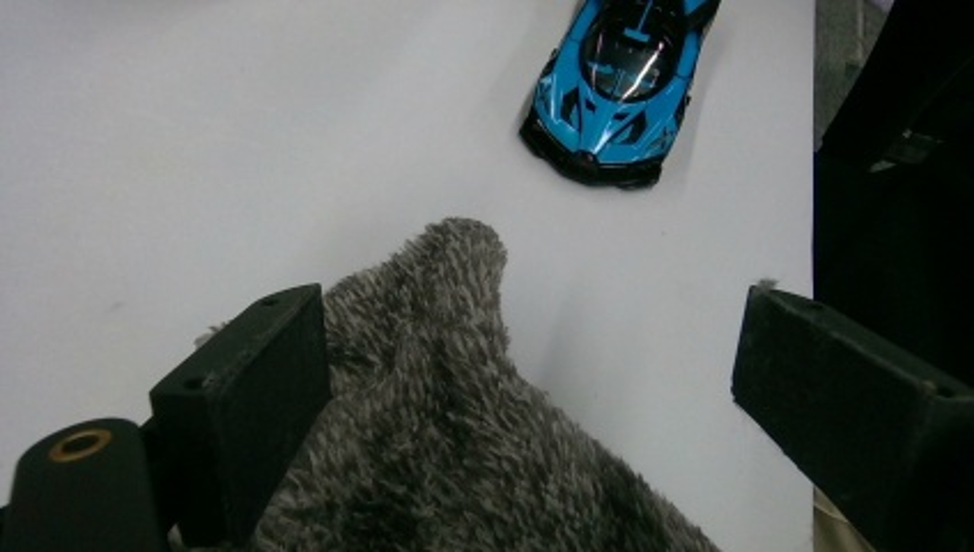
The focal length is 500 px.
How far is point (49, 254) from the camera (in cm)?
19.2
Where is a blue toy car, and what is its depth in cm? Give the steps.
Position in the image: (600, 127)
Endpoints: (551, 54), (686, 105)
Apparent size = √((686 − 551)² + (105 − 54)²) = 144 px
Actual size ≈ 6.7 cm
Distance from the camera = focal length × actual size ÷ apparent size = 500 × 6.7 ÷ 144 = 23.3 cm
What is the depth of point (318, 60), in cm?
25.1
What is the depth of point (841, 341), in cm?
7.3
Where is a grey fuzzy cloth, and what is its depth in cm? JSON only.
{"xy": [444, 465], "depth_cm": 10.4}
